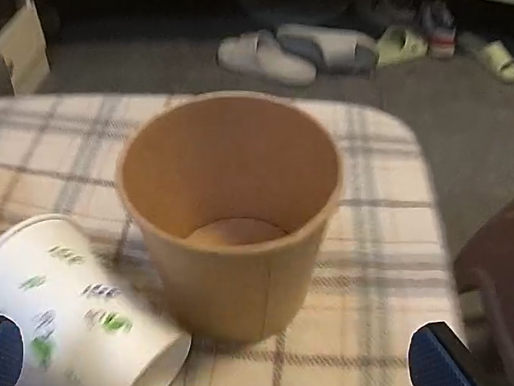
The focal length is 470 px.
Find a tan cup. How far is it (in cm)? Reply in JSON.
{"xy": [228, 185], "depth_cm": 24.4}
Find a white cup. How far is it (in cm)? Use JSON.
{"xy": [103, 356], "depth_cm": 16.0}
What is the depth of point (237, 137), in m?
0.220
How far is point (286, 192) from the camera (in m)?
0.232
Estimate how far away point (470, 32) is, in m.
1.331
